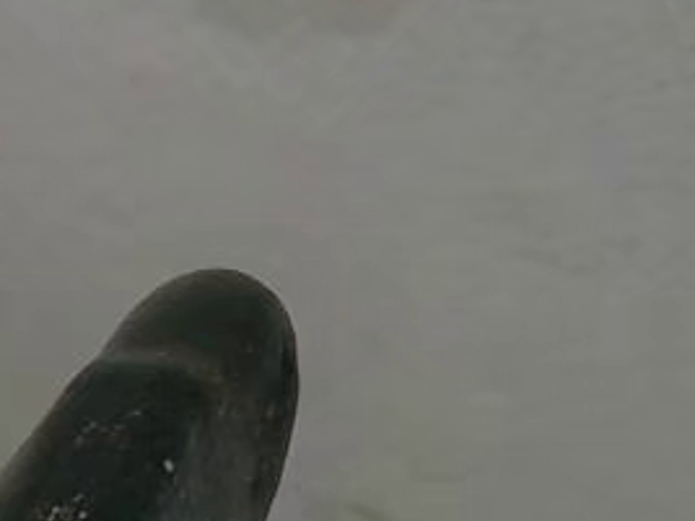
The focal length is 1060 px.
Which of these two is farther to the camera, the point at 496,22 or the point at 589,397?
the point at 589,397

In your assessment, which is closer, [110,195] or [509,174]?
[509,174]

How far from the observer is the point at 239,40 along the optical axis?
282 mm

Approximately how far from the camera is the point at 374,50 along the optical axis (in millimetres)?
267

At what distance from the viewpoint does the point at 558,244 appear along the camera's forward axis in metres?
0.266

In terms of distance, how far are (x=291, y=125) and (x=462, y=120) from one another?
0.161 feet

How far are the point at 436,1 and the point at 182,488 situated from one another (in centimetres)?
20.3

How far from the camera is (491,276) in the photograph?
0.278 meters

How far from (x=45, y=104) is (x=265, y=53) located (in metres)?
0.077

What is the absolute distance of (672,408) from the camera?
0.887 feet

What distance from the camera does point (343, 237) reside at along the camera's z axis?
292 mm

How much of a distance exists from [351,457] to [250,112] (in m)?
0.109

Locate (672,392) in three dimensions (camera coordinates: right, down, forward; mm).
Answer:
(86, 35, 268)

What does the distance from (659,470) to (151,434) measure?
9.21 inches

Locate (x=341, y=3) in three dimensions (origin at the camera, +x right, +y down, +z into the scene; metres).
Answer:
(-0.001, -0.065, 0.266)

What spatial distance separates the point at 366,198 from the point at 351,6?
0.168 ft

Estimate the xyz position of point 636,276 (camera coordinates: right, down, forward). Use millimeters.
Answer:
(73, 4, 260)

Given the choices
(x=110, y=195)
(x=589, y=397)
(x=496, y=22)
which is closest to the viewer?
(x=496, y=22)

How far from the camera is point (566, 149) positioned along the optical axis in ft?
0.836

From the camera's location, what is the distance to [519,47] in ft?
0.820

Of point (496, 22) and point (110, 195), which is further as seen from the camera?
point (110, 195)

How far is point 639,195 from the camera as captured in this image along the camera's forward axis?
0.825 ft

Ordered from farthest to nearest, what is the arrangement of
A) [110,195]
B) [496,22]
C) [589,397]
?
[110,195], [589,397], [496,22]
